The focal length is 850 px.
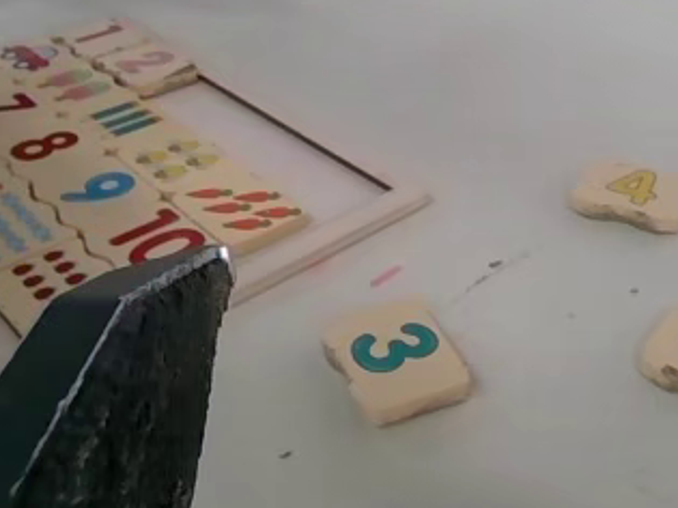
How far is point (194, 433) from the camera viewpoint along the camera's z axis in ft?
0.308

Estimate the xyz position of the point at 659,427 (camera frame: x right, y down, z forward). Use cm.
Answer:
(7.3, 4.0, 18.4)

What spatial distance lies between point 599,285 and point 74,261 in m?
0.144

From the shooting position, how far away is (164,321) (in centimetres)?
8.6

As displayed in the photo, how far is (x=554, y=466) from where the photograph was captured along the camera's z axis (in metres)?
0.178

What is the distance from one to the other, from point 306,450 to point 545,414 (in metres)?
0.055

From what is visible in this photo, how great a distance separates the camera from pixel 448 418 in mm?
191

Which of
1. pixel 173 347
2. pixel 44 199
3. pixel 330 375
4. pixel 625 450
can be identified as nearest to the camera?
pixel 173 347

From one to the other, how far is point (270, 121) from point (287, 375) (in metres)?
0.127

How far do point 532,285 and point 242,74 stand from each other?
162mm

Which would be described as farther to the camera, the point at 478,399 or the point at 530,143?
the point at 530,143

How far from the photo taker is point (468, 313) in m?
0.219

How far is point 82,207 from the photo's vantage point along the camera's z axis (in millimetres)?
259

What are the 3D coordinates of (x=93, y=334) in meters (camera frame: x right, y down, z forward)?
(-0.020, 0.007, 0.073)

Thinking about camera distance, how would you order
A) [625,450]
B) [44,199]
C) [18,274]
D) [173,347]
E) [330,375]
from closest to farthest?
[173,347] < [625,450] < [330,375] < [18,274] < [44,199]

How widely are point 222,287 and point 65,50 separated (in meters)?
0.284

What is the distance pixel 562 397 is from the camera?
193 millimetres

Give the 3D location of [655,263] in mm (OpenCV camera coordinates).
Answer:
(91, 3, 231)

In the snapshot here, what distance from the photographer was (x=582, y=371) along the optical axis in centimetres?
20.0

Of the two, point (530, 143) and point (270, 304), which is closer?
point (270, 304)

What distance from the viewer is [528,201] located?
10.20 inches

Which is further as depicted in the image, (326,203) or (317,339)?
(326,203)

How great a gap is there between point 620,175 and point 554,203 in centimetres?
2.6
